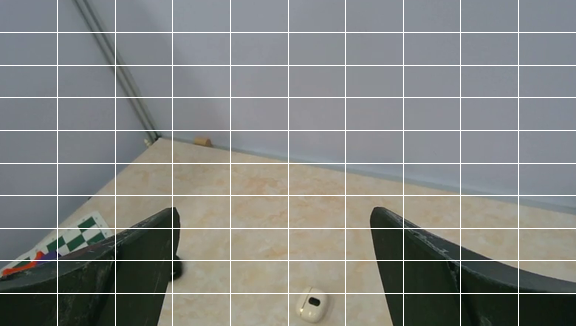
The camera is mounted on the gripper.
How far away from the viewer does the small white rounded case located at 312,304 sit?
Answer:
about 19.8 inches
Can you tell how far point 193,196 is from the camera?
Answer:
about 30.6 inches
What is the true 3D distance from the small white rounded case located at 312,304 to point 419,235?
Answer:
about 17.6 inches
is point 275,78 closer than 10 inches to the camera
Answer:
no
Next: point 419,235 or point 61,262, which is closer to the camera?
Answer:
point 61,262
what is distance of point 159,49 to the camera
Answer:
about 31.9 inches
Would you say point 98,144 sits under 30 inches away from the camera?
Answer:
no
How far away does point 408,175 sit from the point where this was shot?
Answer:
about 28.0 inches
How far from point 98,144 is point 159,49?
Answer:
about 13.3 inches
